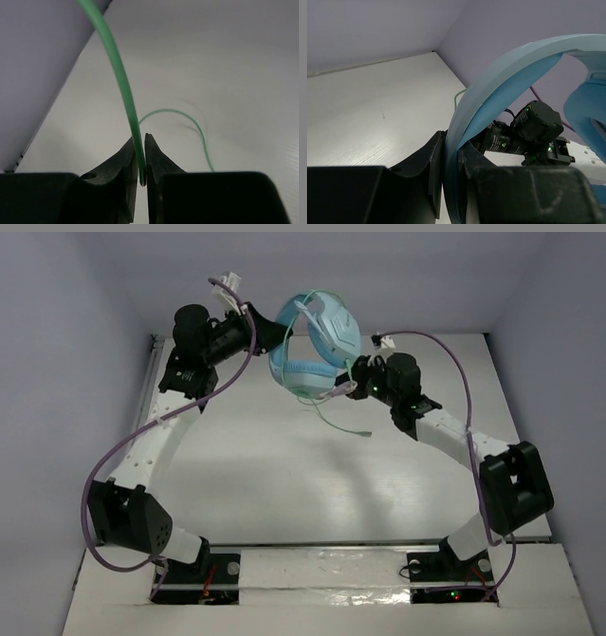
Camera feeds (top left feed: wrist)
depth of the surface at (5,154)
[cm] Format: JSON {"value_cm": 65.8}
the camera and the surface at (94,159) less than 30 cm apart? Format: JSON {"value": false}
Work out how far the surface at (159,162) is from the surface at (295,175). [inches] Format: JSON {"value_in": 9.6}
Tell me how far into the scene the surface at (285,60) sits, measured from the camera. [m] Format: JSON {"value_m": 0.301}
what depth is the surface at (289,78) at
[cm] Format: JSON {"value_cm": 28.8}
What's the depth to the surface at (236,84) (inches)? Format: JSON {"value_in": 13.0}
